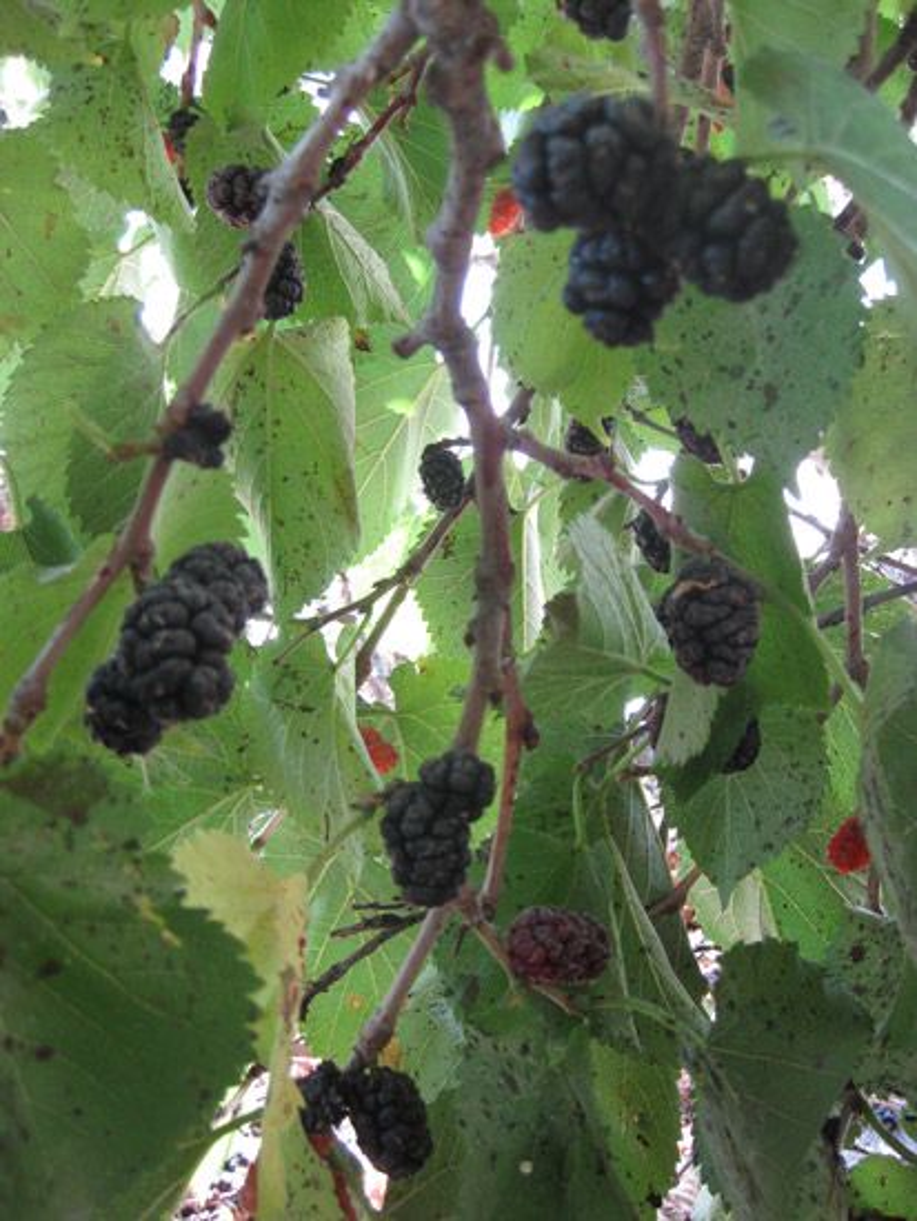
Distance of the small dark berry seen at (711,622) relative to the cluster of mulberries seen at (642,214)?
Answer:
about 10.6 cm
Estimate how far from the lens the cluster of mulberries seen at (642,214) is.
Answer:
about 35.1 cm
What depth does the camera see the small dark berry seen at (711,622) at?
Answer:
about 43.2 cm
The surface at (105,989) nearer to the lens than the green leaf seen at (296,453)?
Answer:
yep
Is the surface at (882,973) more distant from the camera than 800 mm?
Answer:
nope
